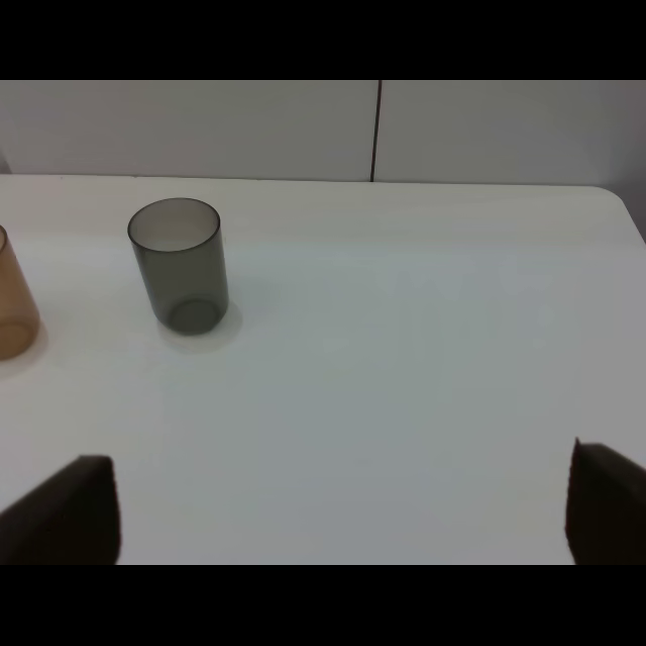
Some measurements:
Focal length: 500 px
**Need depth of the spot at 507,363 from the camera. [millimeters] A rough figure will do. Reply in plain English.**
The scene depth at the spot at 507,363 is 460 mm.

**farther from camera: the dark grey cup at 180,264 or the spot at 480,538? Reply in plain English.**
Of the dark grey cup at 180,264 and the spot at 480,538, the one with the larger depth is the dark grey cup at 180,264.

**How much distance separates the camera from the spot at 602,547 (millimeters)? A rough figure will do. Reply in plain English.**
Along the camera's viewing axis, the spot at 602,547 is 99 mm out.

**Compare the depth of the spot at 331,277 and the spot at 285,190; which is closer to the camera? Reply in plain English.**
Looking at the spot at 331,277 and the spot at 285,190, the camera sits closer to the spot at 331,277.

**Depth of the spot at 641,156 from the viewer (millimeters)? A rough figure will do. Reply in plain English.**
The distance from the camera to the spot at 641,156 is 633 mm.

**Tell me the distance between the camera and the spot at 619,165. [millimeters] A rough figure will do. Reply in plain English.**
In this image, the depth of the spot at 619,165 is roughly 642 mm.

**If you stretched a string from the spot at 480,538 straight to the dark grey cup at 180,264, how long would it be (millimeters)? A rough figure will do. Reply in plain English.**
Straight-line distance, the spot at 480,538 to the dark grey cup at 180,264: 305 mm.

